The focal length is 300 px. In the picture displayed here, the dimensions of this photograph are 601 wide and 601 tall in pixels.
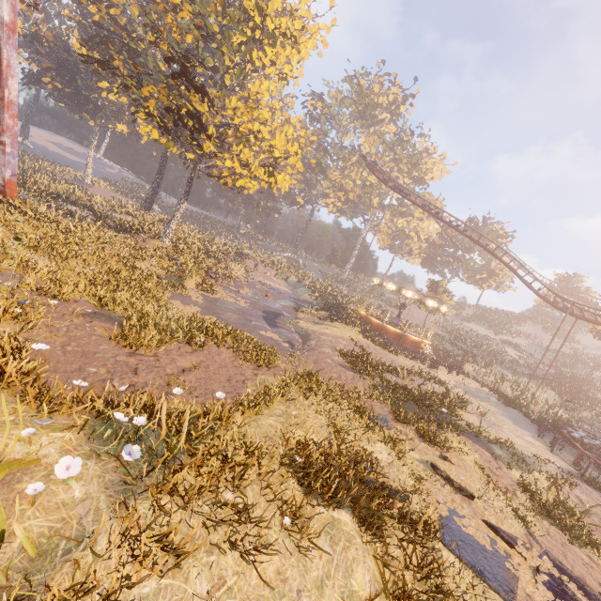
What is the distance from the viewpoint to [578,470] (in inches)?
531

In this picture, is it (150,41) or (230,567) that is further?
(150,41)

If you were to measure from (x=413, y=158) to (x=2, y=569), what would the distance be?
67.7m

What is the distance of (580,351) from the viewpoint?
2035 inches

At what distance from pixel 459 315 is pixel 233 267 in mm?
49065

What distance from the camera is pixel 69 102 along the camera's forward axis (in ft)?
155

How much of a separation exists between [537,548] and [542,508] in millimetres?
2453

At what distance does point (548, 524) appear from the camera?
848 centimetres

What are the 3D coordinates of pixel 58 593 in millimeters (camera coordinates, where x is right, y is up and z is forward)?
(-2276, -2753, 2828)

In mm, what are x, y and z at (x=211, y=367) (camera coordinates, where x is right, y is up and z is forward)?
(-2649, -2004, 8969)

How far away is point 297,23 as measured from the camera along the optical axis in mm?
19203

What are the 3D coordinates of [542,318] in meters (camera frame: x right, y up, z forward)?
(54.97, -4.16, 68.31)

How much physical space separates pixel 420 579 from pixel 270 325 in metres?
14.1

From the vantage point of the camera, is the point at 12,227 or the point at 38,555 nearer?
the point at 38,555

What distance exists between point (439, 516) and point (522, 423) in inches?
635

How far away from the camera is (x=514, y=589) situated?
5633 millimetres

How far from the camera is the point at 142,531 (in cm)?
349

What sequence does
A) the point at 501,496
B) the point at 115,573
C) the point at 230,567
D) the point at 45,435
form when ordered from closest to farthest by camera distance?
the point at 115,573
the point at 230,567
the point at 45,435
the point at 501,496

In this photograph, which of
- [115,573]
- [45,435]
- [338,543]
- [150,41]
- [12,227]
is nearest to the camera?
[115,573]

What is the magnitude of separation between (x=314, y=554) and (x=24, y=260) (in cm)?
1402

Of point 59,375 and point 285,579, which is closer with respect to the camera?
point 285,579

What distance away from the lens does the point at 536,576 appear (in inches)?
244

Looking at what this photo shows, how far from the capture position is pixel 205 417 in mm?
5707
